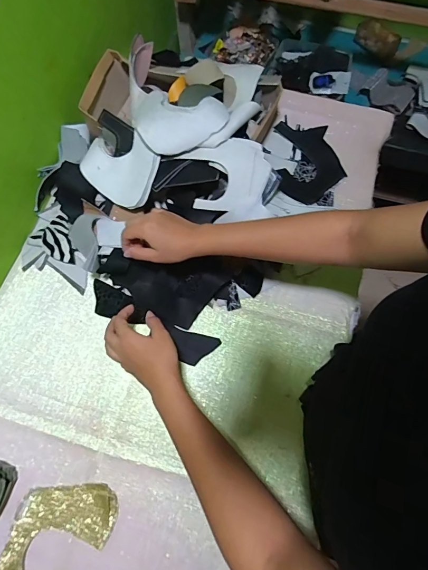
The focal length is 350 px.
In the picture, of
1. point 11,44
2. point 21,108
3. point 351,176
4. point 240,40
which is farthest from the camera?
point 240,40

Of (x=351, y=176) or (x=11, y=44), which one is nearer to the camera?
(x=11, y=44)

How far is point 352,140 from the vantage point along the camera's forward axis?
70.0 centimetres

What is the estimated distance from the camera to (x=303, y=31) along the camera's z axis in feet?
3.280

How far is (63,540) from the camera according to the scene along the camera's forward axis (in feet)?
1.702

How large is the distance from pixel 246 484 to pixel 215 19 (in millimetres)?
1156

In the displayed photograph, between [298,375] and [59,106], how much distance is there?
64.8cm

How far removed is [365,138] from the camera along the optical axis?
0.699 metres

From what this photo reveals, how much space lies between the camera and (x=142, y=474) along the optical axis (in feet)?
1.787

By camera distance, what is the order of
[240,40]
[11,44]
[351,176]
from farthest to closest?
1. [240,40]
2. [351,176]
3. [11,44]

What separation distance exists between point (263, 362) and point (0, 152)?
53.5 centimetres

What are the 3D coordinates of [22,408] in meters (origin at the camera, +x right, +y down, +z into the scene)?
(-0.292, 0.185, 0.570)

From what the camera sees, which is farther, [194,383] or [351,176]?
[351,176]

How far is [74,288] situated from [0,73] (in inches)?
13.77

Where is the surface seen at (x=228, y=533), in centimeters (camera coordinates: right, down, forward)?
(1.4, 22.9, 35.9)

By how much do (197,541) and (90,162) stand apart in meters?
0.594

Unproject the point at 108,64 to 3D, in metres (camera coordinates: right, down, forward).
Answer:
(-0.213, -0.446, 0.656)

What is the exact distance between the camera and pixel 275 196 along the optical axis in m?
0.612

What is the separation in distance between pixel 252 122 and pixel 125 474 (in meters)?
0.595

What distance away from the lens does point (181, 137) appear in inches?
20.83

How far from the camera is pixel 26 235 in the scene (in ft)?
2.131

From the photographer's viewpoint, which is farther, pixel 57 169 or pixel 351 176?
pixel 351 176

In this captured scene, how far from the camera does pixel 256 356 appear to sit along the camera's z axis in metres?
0.589
